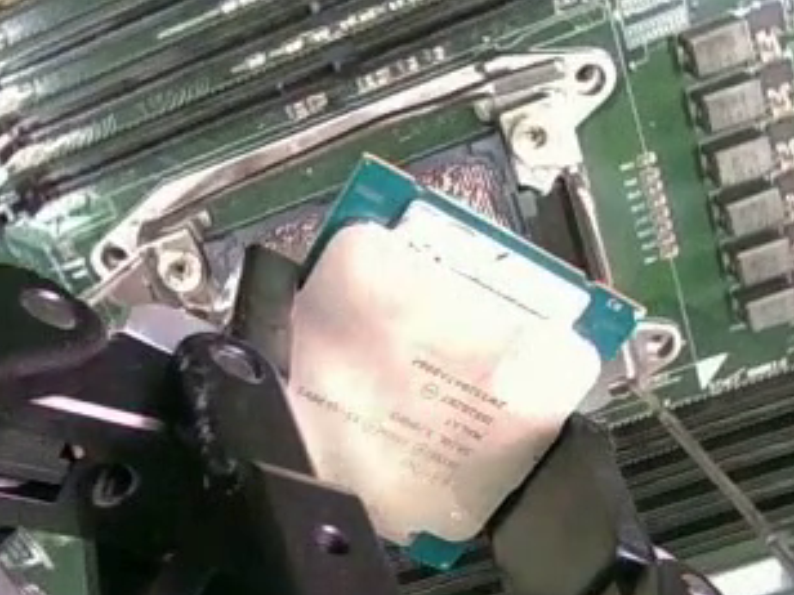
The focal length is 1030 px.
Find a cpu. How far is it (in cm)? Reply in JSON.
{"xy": [449, 392], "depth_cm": 14.4}
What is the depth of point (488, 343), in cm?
14.1
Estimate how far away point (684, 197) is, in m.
0.194
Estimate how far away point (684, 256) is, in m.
0.200
